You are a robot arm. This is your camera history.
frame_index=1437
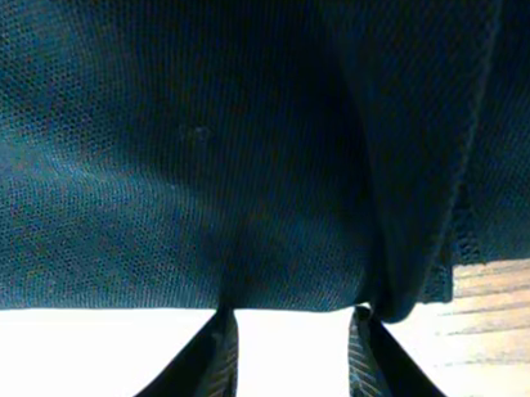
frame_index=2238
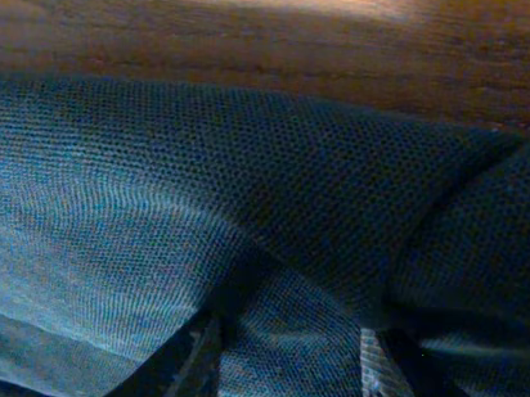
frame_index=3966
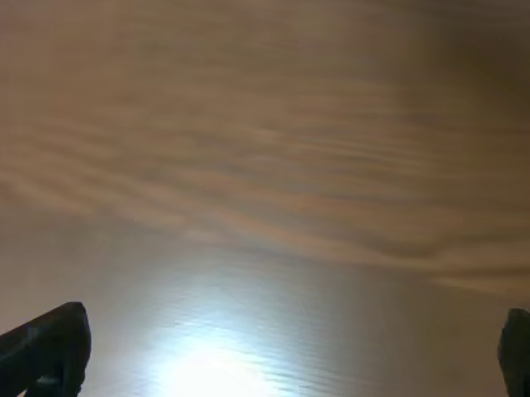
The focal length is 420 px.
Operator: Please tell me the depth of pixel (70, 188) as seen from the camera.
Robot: About 13.3 in from the camera.
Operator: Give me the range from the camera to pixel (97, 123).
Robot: I'd estimate 13.1 in.
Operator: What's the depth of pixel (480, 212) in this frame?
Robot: Its depth is about 11.0 in.
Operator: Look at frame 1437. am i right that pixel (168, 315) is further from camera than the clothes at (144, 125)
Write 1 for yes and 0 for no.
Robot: 1
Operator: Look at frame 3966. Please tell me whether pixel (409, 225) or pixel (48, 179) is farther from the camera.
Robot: That's pixel (48, 179).
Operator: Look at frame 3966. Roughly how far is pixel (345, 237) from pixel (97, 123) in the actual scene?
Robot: My estimate is 8.3 in.
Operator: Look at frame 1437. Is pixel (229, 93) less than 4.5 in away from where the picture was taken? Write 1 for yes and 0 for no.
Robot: 1
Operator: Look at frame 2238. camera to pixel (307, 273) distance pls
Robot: 2.8 in.
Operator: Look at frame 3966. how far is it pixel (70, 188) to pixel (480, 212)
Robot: Best guess: 12.1 in.
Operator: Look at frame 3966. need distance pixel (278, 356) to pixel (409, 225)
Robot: I get 5.3 in.
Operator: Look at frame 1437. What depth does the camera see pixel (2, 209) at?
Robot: 3.9 in or so.
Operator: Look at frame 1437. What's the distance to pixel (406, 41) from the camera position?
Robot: It's 2.7 in away.
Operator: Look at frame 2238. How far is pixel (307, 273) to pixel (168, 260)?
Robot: My estimate is 1.2 in.
